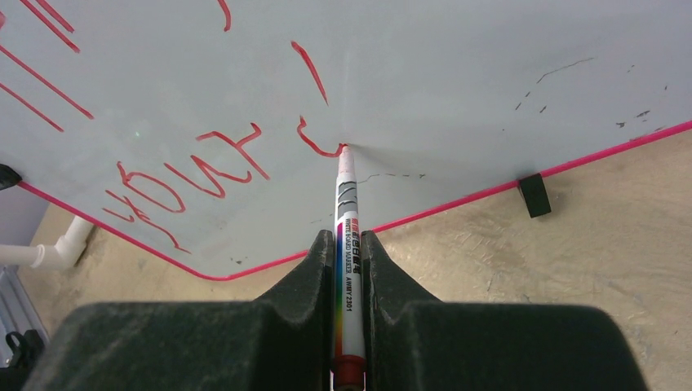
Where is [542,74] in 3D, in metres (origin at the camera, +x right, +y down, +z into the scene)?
(0.089, -0.059, 0.165)

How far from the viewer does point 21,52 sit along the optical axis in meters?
0.166

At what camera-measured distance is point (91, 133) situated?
20.3cm

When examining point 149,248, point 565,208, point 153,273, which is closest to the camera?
point 565,208

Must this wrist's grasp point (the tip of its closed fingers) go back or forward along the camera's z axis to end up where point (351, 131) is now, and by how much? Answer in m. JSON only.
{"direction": "forward", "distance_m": 0.048}

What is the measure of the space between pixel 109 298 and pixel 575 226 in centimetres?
52.3

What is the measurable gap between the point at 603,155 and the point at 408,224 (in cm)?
13.4

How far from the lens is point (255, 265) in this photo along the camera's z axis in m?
0.312

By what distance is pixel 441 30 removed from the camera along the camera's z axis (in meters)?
0.151

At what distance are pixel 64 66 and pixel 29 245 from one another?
24.64 inches

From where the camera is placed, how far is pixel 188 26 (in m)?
0.154

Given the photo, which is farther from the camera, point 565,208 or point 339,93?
point 565,208

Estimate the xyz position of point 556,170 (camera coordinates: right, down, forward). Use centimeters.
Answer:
(12.5, -1.8, 21.6)

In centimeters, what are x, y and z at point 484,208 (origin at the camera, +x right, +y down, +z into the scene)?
(9.4, 0.5, 25.3)

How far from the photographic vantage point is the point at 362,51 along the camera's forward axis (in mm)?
160

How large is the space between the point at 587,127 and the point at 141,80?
23.4 cm

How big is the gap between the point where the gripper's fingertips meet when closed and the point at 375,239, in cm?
2.1

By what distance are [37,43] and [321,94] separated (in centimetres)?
13.3

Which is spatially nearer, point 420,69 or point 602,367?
point 602,367

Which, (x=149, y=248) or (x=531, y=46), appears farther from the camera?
(x=149, y=248)

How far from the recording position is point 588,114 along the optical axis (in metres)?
0.182

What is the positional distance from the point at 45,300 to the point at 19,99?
505 millimetres

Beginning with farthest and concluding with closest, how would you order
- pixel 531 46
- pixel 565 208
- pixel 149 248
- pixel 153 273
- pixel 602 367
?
pixel 153 273, pixel 149 248, pixel 565 208, pixel 531 46, pixel 602 367

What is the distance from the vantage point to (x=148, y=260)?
0.434 metres

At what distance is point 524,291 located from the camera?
22.8cm

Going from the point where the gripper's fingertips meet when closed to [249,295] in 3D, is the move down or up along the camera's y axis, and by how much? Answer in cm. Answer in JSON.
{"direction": "down", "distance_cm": 6.5}

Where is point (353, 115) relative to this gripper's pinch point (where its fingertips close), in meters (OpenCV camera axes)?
(0.003, -0.071, 0.039)
